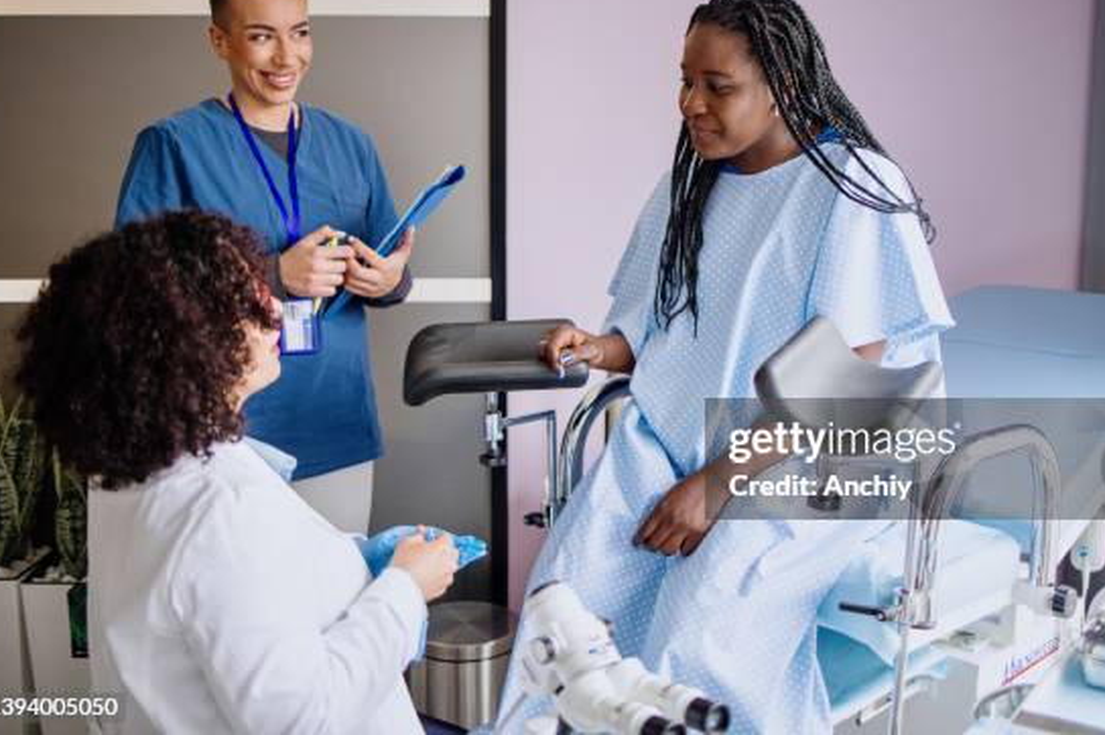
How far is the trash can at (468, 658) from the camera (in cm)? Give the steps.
Endpoints: (480, 601), (448, 725)
Actual span ≈ 27.5 cm
Span in the image = sqrt((480 - 448)^2 + (725 - 601)^2) = 128 px
Focal length ≈ 1200 px
Depth = focal length * actual span / span in the image = 1200 * 27.5 / 128 = 257.8 cm
